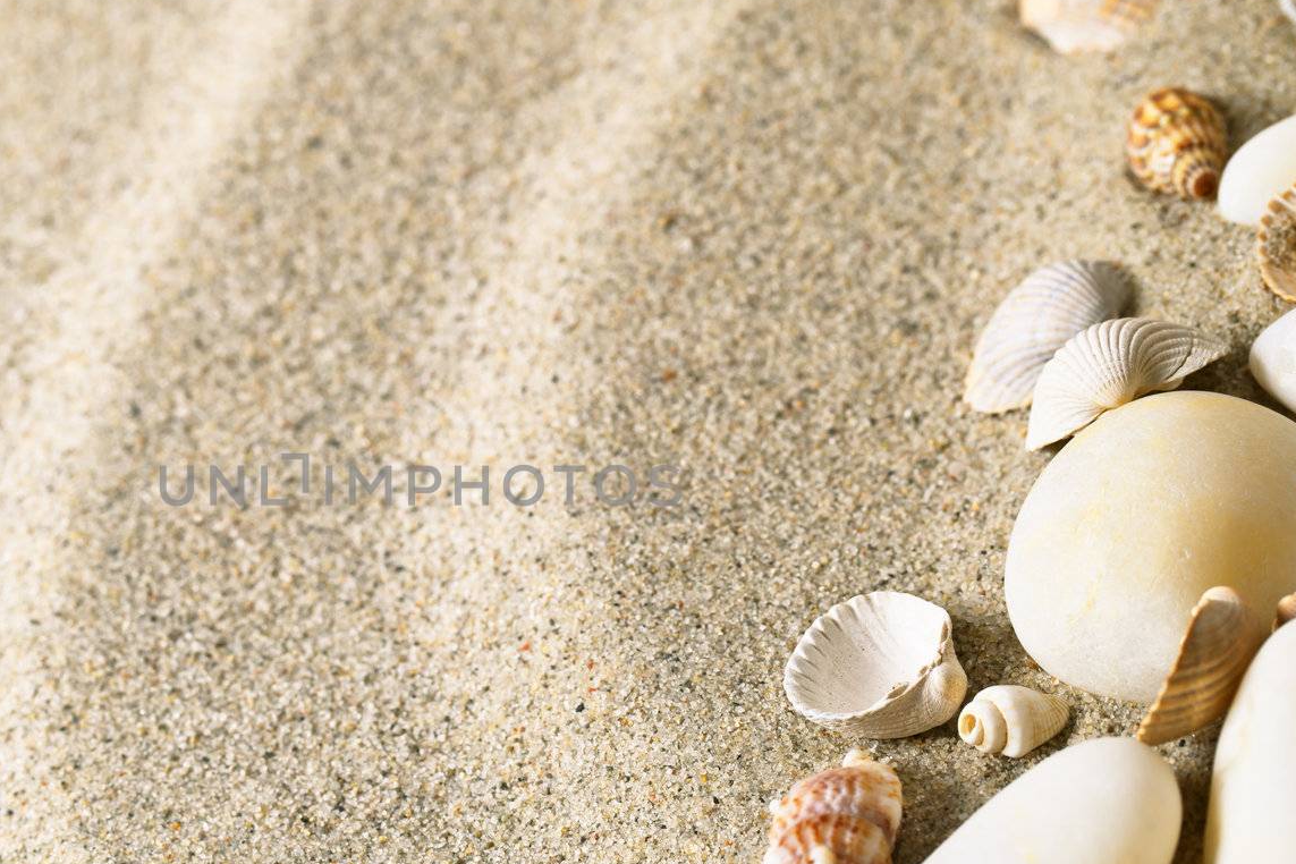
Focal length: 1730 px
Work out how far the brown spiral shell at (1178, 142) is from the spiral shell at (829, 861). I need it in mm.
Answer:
Close to 139 mm.
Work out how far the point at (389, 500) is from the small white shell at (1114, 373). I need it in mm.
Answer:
I get 118 mm.
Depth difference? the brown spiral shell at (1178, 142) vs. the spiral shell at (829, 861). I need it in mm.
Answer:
By about 54 mm.
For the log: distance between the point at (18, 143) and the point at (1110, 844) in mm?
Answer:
Best guess: 240 mm.
